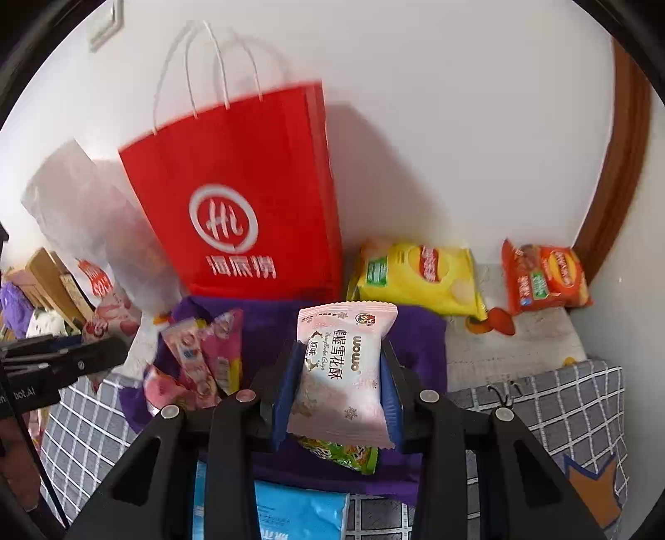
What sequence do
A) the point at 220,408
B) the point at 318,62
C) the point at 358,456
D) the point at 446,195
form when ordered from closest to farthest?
the point at 220,408, the point at 358,456, the point at 318,62, the point at 446,195

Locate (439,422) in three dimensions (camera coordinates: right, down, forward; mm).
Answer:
(30, 41, 63)

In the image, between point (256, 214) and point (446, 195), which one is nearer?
point (256, 214)

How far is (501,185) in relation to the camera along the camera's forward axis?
0.975 ft

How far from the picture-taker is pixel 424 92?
0.745ft

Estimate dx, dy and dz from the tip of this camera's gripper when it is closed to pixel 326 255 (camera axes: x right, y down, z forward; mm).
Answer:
(-14, -65, 137)

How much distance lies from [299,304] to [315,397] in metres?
0.223

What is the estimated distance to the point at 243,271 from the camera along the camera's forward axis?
299 millimetres

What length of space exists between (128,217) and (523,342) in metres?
0.588

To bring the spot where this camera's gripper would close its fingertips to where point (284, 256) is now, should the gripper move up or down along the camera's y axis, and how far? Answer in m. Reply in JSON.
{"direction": "up", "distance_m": 0.065}

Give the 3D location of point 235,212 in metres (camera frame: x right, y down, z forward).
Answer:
(-0.105, -0.071, 0.239)

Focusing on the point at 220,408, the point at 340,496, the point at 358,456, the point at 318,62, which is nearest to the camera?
the point at 220,408

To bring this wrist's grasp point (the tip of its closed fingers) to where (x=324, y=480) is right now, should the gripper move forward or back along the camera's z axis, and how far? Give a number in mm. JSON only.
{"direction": "forward", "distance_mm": 39}

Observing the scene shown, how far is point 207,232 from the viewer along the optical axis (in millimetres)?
263

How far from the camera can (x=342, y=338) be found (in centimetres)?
11.5

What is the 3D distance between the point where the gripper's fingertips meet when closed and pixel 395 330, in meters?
0.176

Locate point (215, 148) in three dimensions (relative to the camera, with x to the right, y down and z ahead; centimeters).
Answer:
(-11.0, -12.0, 18.7)

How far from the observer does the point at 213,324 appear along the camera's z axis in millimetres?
251

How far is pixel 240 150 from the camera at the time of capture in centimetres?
18.8

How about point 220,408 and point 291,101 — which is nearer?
point 220,408

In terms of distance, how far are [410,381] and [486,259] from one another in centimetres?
38.8

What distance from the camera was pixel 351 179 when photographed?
12.66 inches

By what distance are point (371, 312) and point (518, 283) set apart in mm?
314

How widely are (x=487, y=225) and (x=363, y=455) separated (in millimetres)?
359

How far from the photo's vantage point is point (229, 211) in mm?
239

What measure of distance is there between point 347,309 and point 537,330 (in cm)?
33.5

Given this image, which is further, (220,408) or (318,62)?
(318,62)
